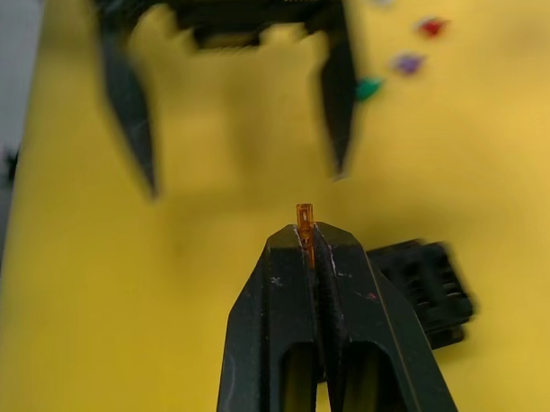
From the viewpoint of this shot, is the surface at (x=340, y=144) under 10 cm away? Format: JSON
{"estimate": false}
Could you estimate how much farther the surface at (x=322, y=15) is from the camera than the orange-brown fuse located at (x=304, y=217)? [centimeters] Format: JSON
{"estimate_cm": 4.8}
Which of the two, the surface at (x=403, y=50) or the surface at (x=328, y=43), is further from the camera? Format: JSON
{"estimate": "surface at (x=403, y=50)"}
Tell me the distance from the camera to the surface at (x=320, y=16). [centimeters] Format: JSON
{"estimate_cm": 14.6}
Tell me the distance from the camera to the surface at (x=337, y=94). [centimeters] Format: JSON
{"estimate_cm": 14.4}
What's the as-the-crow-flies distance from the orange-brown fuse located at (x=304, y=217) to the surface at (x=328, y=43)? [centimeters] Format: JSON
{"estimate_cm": 8.6}
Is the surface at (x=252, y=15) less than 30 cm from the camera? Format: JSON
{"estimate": true}
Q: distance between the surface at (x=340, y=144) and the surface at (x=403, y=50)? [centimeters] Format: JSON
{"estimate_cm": 15.4}
